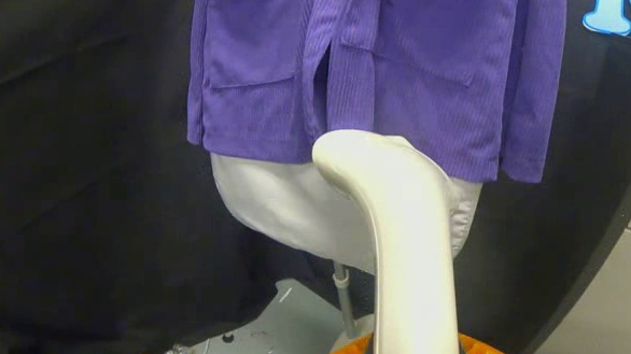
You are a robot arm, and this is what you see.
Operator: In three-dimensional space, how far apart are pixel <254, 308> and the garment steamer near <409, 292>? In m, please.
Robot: 1.327 meters
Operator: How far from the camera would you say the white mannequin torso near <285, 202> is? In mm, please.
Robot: 350 millimeters
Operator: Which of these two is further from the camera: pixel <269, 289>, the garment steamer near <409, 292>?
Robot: pixel <269, 289>
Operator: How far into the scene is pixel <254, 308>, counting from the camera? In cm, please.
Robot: 129.4 centimeters
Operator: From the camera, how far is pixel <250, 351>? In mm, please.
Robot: 1151 millimeters
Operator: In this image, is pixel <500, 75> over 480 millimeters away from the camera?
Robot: no
